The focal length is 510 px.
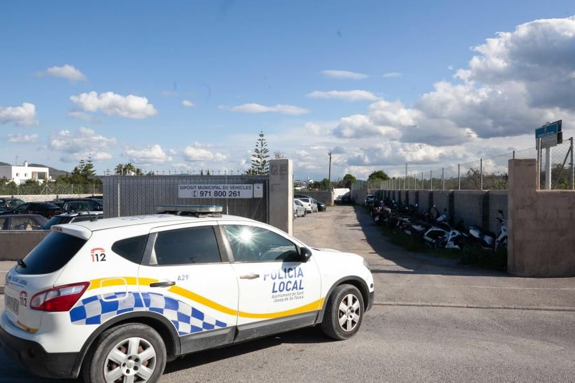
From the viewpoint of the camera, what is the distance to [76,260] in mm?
4808

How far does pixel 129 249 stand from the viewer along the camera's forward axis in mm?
5093

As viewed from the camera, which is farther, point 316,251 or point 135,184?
point 135,184

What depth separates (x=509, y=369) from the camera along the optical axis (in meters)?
5.57

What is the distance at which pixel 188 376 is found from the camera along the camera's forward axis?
548cm

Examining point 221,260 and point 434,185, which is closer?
point 221,260

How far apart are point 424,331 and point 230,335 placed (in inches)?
120

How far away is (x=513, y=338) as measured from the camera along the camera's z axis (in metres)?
6.82

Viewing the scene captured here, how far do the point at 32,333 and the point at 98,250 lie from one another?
0.90 metres

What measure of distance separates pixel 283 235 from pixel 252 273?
2.48ft

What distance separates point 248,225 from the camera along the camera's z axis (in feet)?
19.9

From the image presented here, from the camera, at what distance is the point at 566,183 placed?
1206 centimetres

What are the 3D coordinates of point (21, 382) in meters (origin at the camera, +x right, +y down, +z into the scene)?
(-2.76, 1.98, 5.34)

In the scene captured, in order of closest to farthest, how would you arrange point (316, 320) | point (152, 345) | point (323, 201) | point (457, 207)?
point (152, 345) → point (316, 320) → point (457, 207) → point (323, 201)

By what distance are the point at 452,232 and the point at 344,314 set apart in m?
10.8

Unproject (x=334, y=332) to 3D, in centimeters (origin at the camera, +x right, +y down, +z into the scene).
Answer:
(61, 182, 654)

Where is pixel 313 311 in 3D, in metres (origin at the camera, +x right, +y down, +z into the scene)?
(0.33, 1.50, 6.34)

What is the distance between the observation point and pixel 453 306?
28.8 feet

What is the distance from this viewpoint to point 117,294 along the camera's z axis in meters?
4.78

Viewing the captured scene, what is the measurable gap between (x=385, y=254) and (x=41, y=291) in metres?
12.3

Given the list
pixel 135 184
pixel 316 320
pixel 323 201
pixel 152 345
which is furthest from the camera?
pixel 323 201

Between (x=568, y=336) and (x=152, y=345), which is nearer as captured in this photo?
(x=152, y=345)

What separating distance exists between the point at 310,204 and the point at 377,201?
685 cm
